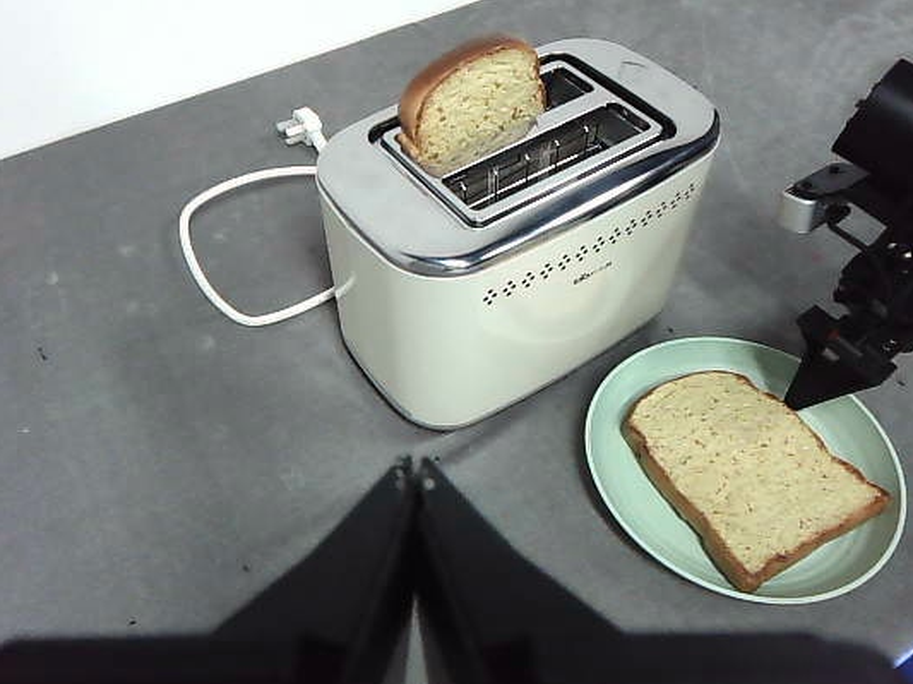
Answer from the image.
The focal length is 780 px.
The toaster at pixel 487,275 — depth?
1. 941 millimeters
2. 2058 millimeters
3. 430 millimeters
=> 3
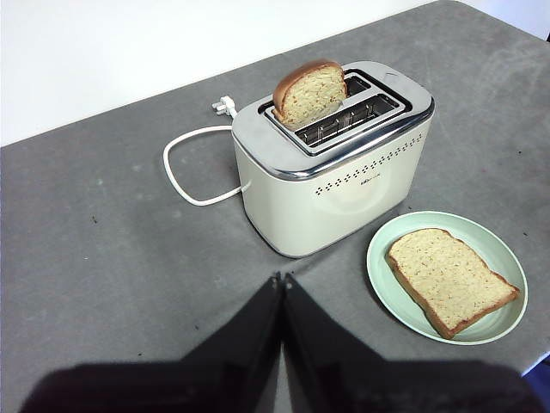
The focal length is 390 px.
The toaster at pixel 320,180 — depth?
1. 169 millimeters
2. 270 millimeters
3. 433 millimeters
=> 3
